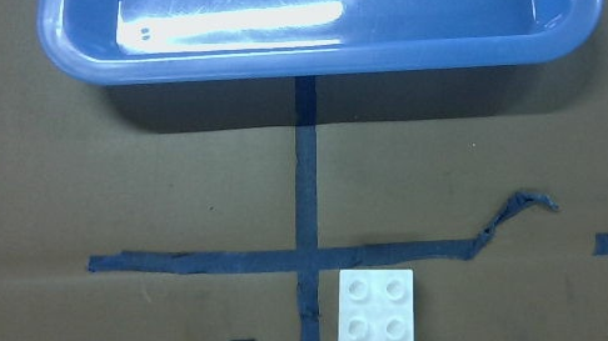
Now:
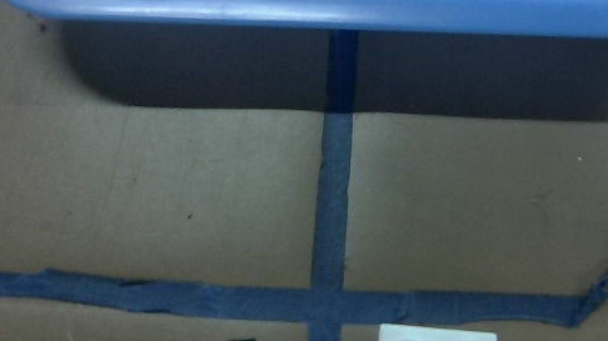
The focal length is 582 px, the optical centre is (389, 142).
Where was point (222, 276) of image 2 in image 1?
[237, 246]
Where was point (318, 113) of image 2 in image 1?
[291, 127]
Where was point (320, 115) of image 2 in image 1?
[293, 128]
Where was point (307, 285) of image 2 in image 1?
[294, 247]
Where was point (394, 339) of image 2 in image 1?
[348, 278]
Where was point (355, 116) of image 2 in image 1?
[317, 127]
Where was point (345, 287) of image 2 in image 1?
[319, 246]
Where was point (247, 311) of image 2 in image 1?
[256, 267]
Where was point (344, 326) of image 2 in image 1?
[320, 271]
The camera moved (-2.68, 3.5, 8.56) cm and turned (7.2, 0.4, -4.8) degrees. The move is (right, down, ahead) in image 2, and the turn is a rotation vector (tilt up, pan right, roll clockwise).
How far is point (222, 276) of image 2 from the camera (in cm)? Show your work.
Match in image 1: (237, 246)
Lens distortion: small
Corrected for the turn = (237, 246) rotated by (-7.2, -0.4, 4.8) degrees = (216, 310)
Parallax in y = 310 − 276 = 34 px
Pixels from centre = 310 − 142 = 168 px
Depth = (focal length × move down − pixels from centre × move ahead) / parallax = (582 × 3.5 − 168 × 8.56) / 34 = (2037 − 1438.08) / 34 = 598.92 / 34 = 17.6 cm
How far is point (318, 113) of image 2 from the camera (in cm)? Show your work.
Match in image 1: (291, 127)
Lens distortion: small
Corrected for the turn = (291, 127) rotated by (-7.2, -0.4, 4.8) degrees = (285, 192)
Parallax in y = 192 − 113 = 79 px
Pixels from centre = 192 − 142 = 50 px
Depth = (focal length × move down − pixels from centre × move ahead) / parallax = (582 × 3.5 − 50 × 8.56) / 79 = (2037 − 428) / 79 = 1609 / 79 = 20.4 cm
